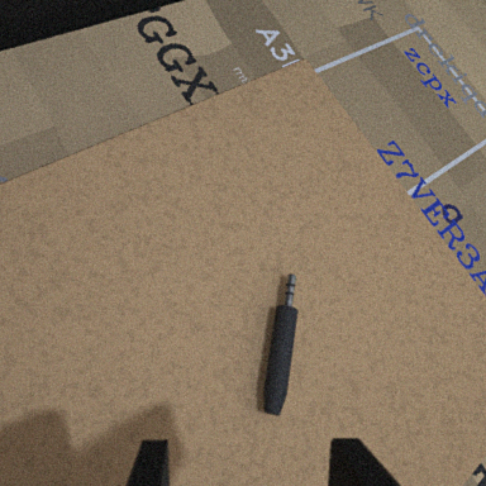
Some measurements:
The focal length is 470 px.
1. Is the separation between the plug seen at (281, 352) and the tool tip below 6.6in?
yes
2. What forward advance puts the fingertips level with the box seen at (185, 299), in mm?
77mm
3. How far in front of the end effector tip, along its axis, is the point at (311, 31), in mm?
237mm
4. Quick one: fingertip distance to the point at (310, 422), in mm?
78mm
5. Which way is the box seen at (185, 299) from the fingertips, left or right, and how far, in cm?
left by 1.5cm
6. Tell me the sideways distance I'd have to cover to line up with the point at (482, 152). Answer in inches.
right by 6.9in
